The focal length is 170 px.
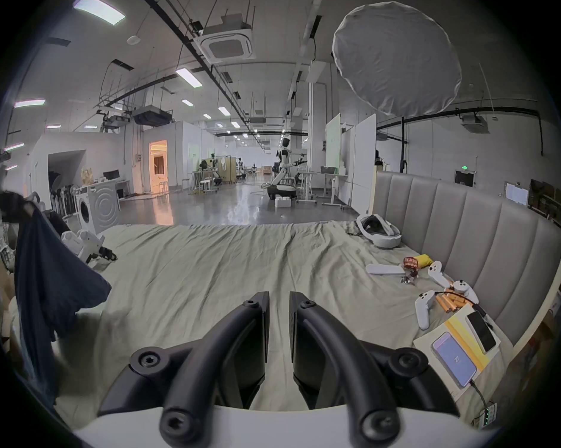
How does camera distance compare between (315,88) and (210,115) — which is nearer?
(315,88)

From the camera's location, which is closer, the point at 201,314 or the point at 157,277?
the point at 201,314

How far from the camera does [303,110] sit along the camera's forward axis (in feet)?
19.254

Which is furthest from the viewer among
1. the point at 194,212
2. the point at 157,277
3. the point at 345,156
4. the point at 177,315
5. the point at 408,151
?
the point at 408,151

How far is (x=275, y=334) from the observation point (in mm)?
320

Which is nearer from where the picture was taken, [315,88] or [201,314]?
[201,314]

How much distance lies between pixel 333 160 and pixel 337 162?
0.769 feet

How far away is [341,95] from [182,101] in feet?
20.753

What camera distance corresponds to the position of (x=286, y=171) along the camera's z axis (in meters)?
3.988

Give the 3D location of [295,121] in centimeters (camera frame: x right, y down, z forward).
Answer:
(63.9, -429.0, 621.2)

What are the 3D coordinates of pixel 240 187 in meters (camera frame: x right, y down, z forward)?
(-1.440, -1.299, 5.885)

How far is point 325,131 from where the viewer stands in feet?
16.699

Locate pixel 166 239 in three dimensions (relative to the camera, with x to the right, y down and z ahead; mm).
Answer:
(-591, 77, 750)

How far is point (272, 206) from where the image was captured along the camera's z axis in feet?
11.834

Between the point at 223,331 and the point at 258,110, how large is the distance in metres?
8.079

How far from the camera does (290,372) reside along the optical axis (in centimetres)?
23.1

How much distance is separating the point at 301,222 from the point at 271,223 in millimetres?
463

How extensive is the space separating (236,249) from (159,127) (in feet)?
25.276

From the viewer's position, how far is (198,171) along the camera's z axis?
5461 mm

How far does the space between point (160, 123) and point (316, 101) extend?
239.37 inches

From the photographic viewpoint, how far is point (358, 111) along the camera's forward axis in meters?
5.150

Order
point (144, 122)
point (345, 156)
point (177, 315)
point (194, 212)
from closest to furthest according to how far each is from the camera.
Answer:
point (177, 315) → point (194, 212) → point (345, 156) → point (144, 122)

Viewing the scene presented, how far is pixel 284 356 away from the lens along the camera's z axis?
26.8 centimetres
